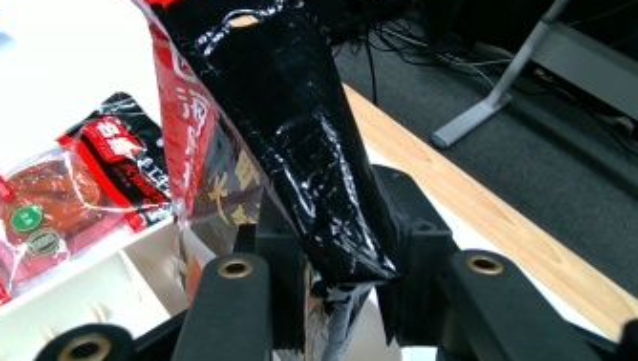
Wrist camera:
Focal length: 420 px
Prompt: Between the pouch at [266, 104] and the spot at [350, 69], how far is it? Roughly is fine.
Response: About 164 centimeters.

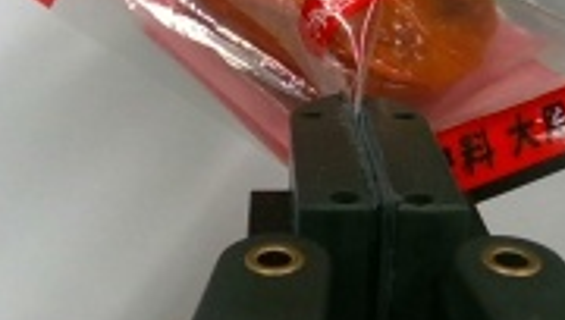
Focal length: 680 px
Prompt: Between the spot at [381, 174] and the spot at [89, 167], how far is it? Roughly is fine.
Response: About 17 centimeters.

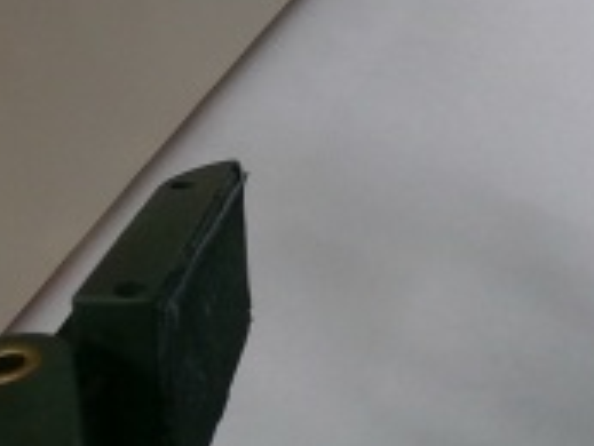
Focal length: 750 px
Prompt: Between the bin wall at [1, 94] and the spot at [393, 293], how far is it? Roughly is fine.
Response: About 9 centimeters.

